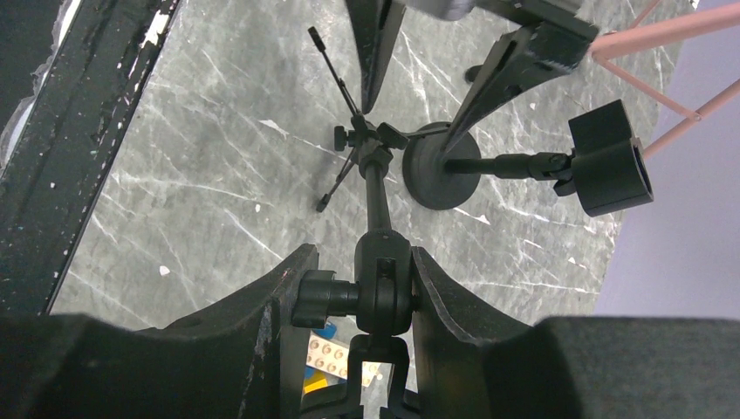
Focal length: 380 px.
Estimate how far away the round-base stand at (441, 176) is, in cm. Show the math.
Physical size ≈ 9.4 cm
Edge pixels: (440, 133), (443, 209)
Apparent size = √((443 − 440)² + (209 − 133)²) = 76 px
Depth = focal length × physical size / apparent size = 380 × 9.4 / 76 = 47.0 cm
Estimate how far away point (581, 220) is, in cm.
60.0
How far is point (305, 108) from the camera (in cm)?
40.6
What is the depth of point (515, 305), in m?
0.560
